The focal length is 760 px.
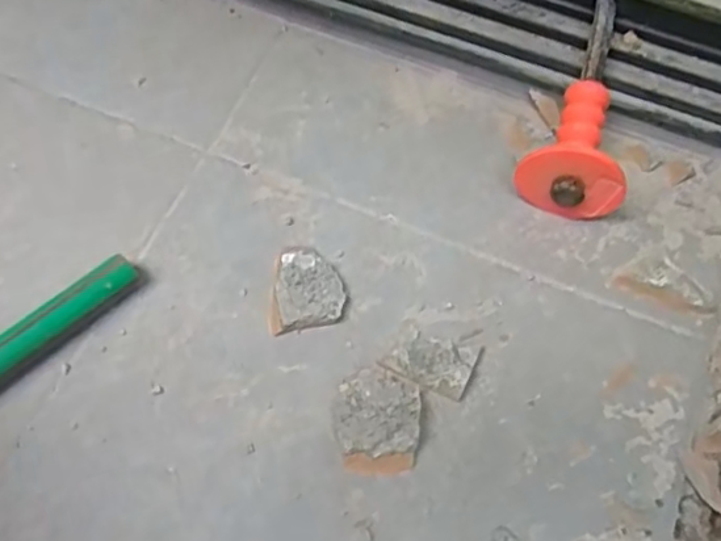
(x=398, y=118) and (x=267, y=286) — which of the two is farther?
(x=398, y=118)

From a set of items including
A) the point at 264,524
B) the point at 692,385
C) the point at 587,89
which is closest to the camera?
the point at 264,524

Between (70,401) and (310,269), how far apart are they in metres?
0.184

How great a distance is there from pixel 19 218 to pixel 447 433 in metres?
0.352

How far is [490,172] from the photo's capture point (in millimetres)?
611

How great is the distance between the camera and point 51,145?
59.5cm

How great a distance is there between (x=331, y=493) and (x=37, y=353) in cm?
21.6

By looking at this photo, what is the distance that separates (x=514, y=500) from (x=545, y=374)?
0.090 metres

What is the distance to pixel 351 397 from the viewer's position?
49.6 cm

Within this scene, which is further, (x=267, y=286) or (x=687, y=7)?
(x=687, y=7)

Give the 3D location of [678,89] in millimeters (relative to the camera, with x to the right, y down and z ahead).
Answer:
(270, -153, 645)

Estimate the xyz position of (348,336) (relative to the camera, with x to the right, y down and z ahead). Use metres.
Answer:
(-0.008, 0.046, 0.531)

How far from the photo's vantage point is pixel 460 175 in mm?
610

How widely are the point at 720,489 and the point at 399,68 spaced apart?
1.345ft

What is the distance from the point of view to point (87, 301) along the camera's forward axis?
1.679 ft

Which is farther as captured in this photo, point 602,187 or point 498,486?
point 602,187

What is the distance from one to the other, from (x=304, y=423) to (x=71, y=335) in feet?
0.559

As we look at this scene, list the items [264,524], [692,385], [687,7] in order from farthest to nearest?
[687,7] → [692,385] → [264,524]

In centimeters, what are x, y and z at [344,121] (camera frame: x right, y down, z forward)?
(-1.3, -12.3, 62.8)

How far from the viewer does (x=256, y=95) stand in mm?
641

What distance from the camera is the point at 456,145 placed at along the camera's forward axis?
2.042 feet

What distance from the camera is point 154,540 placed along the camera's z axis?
464 millimetres

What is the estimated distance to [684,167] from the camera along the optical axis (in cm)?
61.9
